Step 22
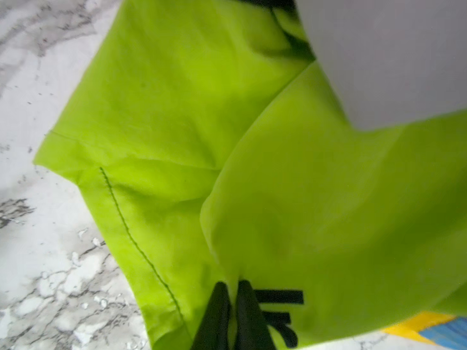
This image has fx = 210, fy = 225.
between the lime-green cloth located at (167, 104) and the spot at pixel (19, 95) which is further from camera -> spot at pixel (19, 95)
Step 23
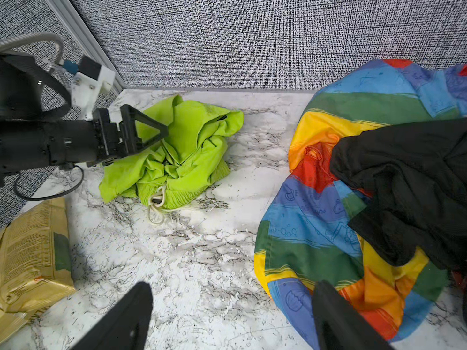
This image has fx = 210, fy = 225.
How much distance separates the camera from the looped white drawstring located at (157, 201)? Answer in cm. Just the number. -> 43.0
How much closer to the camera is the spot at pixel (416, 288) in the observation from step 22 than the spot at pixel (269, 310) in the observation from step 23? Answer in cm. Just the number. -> 22.5
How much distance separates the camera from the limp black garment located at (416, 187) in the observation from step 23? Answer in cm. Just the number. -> 25.4
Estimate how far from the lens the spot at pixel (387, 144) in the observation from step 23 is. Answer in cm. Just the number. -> 31.1
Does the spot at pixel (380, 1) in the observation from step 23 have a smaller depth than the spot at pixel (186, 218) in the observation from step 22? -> No.
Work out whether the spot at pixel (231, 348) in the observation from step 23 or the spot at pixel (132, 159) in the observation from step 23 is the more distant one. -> spot at pixel (132, 159) in the observation from step 23
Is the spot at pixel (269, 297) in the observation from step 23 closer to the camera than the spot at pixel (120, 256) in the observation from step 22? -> No.
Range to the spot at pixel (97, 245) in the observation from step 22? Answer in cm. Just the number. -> 13.7
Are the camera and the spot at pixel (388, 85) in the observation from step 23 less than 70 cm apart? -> Yes.
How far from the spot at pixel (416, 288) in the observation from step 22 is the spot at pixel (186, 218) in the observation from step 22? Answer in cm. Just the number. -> 10.3
